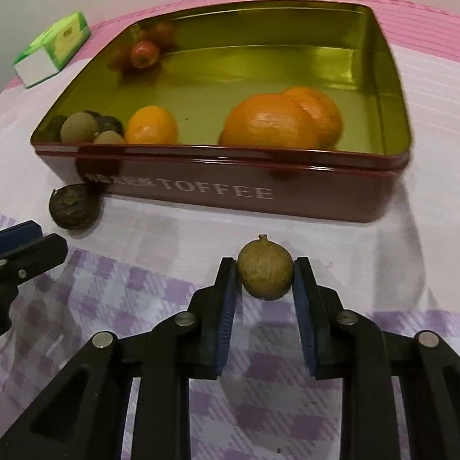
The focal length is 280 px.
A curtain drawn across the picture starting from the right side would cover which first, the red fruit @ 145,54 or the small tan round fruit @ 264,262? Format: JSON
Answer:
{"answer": "the small tan round fruit"}
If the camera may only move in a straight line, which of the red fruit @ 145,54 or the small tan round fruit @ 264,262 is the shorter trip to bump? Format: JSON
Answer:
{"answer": "the small tan round fruit"}
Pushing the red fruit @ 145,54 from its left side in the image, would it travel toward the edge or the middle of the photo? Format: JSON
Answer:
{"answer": "the middle"}
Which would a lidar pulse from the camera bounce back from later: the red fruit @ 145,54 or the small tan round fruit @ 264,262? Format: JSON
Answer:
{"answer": "the red fruit"}
